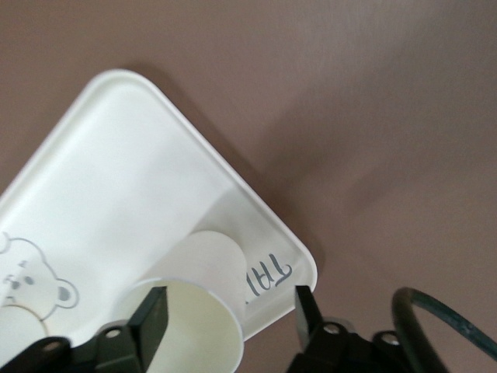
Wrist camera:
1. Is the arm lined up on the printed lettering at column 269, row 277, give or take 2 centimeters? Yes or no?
No.
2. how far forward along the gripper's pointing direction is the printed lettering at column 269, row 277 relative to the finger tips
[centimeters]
7.3
